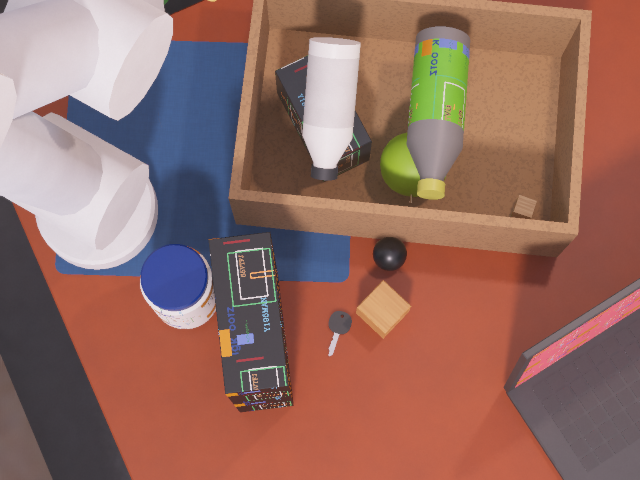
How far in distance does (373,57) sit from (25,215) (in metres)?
0.459

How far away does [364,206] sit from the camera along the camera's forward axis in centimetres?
132.3

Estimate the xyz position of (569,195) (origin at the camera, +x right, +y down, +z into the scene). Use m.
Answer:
(0.272, -0.048, 1.328)

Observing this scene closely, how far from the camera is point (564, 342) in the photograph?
1.261 m

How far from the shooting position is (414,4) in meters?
1.380

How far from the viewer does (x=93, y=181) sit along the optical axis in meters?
1.230

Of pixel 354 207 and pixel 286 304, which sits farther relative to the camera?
pixel 286 304

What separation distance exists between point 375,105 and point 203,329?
13.34 inches

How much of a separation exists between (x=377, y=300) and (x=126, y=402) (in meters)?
0.310

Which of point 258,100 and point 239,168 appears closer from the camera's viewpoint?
point 239,168

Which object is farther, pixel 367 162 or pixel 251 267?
pixel 367 162

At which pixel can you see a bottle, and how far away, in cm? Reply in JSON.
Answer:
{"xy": [437, 105], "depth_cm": 132.9}

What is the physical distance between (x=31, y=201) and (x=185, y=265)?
212mm

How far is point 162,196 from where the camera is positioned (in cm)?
144.9

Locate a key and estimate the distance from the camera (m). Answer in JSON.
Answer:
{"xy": [338, 327], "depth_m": 1.412}

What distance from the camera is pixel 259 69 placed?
55.58 inches

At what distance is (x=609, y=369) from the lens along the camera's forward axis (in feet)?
4.567

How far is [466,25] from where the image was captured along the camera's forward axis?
142.2 cm

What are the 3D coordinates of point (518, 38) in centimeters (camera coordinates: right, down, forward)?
(23.5, -23.8, 144.3)
